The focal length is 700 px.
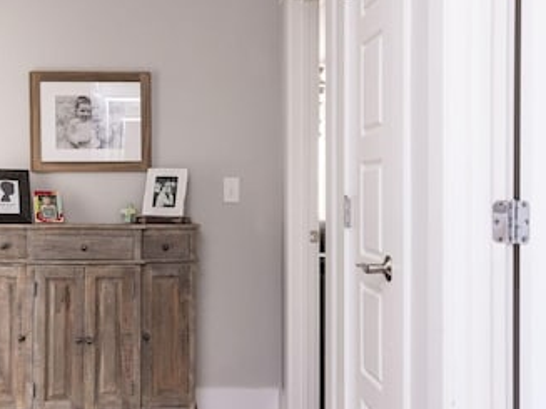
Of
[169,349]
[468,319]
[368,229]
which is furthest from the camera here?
[169,349]

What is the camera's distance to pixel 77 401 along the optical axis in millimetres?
3198

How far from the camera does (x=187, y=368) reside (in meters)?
3.32

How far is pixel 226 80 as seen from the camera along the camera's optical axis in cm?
364

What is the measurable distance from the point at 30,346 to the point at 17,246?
47 cm

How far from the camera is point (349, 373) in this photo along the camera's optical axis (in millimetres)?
2335

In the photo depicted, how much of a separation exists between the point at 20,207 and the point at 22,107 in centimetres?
52

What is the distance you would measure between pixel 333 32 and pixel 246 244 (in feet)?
4.79

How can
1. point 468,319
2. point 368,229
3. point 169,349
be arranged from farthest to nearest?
point 169,349, point 368,229, point 468,319

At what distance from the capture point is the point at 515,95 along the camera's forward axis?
1.59 meters

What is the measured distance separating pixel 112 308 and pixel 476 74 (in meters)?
2.19

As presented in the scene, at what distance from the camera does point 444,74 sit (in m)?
1.57

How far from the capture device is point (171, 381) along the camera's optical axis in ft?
10.9

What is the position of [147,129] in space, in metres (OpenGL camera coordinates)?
(-0.64, 0.38, -3.55)

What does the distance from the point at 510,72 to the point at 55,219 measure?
2.46m

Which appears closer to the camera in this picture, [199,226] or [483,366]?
[483,366]

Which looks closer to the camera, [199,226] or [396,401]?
[396,401]

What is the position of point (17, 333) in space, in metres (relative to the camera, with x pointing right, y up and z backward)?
(-1.18, -0.60, -3.18)

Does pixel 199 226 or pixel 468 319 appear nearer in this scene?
pixel 468 319

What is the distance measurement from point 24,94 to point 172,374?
1.60 m

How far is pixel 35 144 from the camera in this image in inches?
137

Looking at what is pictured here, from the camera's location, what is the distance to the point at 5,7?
3.48 metres

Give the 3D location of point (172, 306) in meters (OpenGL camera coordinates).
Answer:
(-0.48, -0.49, -3.33)
